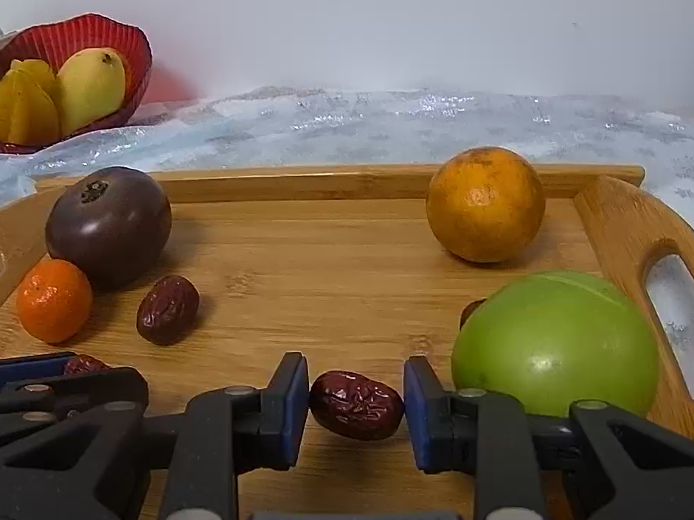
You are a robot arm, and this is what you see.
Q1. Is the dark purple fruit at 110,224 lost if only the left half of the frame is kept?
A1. No

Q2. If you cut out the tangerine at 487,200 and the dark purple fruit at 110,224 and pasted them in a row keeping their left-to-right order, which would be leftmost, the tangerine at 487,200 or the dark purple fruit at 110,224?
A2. The dark purple fruit

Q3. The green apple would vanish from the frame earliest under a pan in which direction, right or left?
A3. Left

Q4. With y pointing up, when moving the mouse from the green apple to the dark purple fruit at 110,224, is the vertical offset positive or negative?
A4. Positive

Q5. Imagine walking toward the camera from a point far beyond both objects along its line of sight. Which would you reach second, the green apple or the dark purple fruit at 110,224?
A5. The green apple

